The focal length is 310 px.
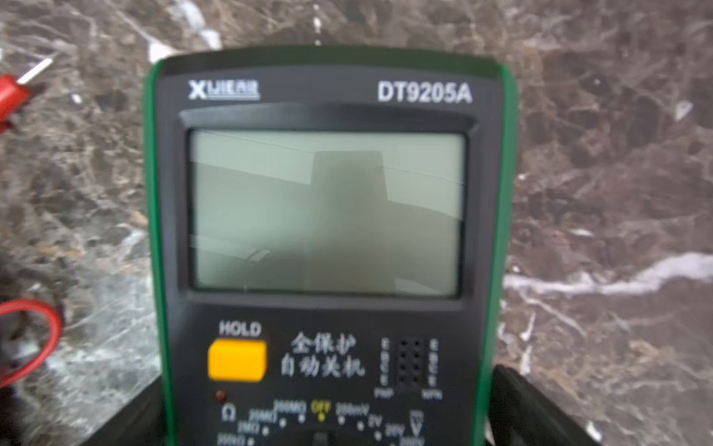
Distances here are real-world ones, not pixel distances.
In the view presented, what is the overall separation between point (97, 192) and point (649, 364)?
0.615ft

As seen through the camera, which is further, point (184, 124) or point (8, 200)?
point (8, 200)

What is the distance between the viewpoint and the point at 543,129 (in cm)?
9.7

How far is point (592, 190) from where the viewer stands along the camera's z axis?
0.10 m

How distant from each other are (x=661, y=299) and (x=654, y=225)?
23 millimetres

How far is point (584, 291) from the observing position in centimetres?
10.6

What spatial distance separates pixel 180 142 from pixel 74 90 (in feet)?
0.21

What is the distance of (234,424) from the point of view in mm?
69

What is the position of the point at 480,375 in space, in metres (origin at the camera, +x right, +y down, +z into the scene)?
(0.026, 0.030, 0.070)

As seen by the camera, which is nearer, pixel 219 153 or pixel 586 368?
pixel 219 153

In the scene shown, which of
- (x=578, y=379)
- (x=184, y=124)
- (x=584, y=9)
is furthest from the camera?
(x=578, y=379)

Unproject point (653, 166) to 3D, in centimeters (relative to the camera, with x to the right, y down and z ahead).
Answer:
(8.9, -1.6, 10.0)

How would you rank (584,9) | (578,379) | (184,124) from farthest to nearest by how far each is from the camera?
(578,379) → (584,9) → (184,124)

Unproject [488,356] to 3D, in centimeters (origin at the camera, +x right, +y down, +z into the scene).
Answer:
(2.8, 2.6, 7.0)

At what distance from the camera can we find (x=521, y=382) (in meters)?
0.09

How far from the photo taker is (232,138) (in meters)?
0.06

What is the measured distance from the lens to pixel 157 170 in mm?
62

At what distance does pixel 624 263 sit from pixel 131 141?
0.521 feet

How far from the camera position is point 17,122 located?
0.09m

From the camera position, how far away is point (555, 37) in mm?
92

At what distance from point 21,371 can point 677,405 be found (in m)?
0.22

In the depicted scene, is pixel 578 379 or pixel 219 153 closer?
pixel 219 153

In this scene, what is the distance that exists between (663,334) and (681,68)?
0.08 m
